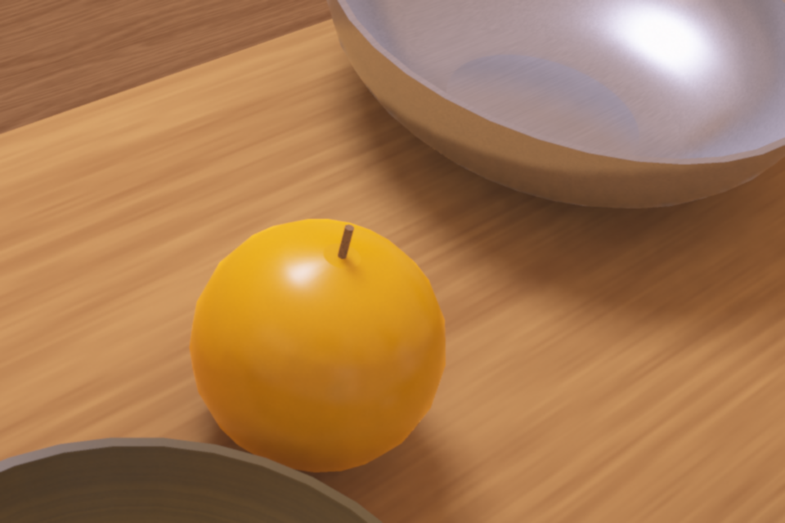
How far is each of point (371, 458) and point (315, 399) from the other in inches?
1.28

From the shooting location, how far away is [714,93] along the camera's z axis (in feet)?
2.099

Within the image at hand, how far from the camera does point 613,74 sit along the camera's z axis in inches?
25.82

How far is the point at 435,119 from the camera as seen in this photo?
0.533m

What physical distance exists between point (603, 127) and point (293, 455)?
0.816 feet

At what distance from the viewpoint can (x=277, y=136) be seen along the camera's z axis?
579 mm

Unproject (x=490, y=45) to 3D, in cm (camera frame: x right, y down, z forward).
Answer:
(4.0, -8.9, 65.3)

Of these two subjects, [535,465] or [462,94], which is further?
[462,94]

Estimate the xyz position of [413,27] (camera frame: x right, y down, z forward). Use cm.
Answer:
(0.8, -9.4, 63.8)

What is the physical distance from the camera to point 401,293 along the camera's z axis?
429mm

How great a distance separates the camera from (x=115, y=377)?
1.539 feet

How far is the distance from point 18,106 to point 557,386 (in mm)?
1542

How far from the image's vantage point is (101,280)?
500 mm

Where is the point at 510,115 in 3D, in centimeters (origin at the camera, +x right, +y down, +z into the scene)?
(4.6, -5.7, 61.7)

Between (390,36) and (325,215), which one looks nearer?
(325,215)

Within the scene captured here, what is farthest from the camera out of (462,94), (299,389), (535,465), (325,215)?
(462,94)

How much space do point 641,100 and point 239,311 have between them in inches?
10.89

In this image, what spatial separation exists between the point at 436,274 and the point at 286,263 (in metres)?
0.122

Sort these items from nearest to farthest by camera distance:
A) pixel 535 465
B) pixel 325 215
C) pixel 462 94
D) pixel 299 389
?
pixel 299 389 < pixel 535 465 < pixel 325 215 < pixel 462 94

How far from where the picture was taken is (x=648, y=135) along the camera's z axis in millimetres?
627

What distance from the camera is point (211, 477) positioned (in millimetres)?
412

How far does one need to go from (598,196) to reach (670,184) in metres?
0.025

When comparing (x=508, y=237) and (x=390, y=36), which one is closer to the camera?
(x=508, y=237)
